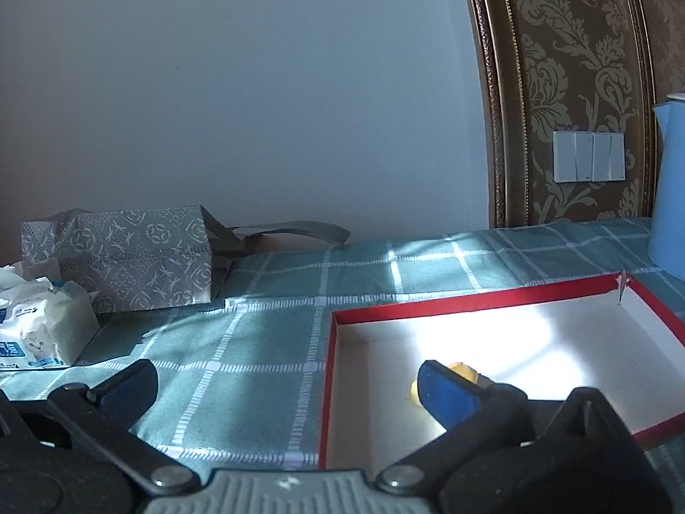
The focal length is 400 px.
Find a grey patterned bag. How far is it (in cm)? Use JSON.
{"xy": [166, 257], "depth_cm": 46.9}
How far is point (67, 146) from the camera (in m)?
0.738
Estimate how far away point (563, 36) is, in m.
0.461
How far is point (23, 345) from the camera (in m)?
0.362
